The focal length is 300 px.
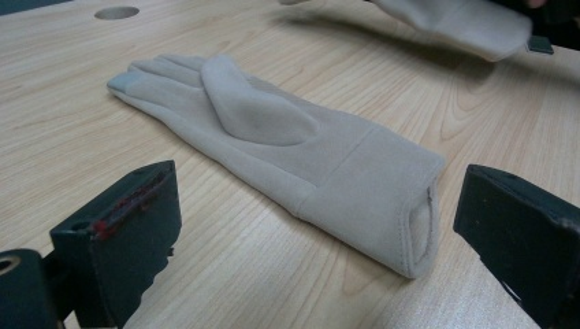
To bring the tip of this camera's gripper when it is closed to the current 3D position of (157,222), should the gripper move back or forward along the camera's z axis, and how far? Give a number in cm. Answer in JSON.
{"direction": "back", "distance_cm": 3.5}

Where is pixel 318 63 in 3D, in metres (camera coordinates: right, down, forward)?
(0.027, -0.091, 0.269)

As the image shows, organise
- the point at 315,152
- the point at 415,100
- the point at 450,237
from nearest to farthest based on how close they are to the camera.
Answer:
the point at 450,237 < the point at 315,152 < the point at 415,100

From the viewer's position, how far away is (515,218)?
6.8 centimetres

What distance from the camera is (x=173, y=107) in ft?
0.670

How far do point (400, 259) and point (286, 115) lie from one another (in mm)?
104

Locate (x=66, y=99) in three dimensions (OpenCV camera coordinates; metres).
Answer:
(-0.165, -0.048, 0.218)

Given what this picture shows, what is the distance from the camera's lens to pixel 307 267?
0.424 feet

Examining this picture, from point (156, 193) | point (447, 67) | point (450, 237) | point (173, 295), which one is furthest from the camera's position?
point (447, 67)

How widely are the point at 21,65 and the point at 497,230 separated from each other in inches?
13.89

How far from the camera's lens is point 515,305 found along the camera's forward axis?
120mm

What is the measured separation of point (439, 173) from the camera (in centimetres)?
17.4

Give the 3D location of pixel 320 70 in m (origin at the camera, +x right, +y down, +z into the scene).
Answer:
(0.028, -0.082, 0.260)

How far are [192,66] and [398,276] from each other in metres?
0.196

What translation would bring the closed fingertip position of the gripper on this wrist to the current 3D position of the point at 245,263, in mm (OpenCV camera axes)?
(-30, 37, 17)

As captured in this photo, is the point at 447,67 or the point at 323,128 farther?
the point at 447,67

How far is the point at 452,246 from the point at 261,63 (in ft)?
0.678

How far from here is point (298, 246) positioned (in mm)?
137

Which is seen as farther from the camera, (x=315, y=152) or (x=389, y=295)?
(x=315, y=152)

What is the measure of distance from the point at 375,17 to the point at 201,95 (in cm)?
26.8

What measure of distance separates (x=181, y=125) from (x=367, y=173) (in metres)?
0.121

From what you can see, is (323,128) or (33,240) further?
(323,128)

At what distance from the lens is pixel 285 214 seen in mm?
149

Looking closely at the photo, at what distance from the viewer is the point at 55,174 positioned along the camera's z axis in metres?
0.164

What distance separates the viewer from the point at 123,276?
0.065 m

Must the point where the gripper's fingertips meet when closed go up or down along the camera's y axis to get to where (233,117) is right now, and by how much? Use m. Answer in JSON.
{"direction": "up", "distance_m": 0.036}

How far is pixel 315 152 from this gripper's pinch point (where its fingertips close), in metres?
0.067
